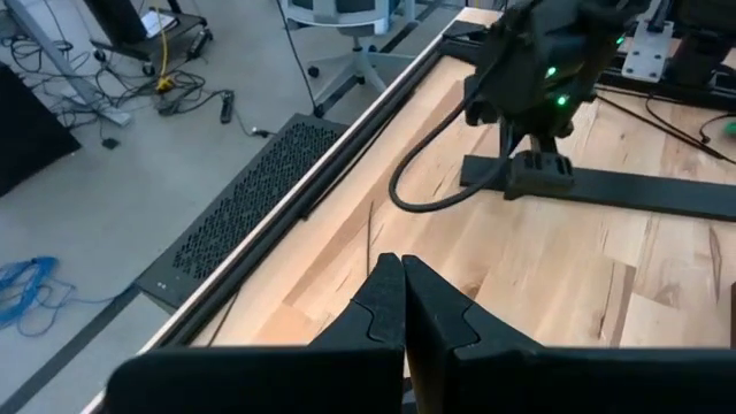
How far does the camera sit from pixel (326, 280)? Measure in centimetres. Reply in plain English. 41.1 centimeters from the camera.
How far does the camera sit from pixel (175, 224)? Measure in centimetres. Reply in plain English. 162.3 centimeters from the camera.
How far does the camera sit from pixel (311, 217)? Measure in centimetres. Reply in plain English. 46.8 centimeters from the camera.
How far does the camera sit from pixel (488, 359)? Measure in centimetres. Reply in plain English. 4.9 centimeters from the camera.
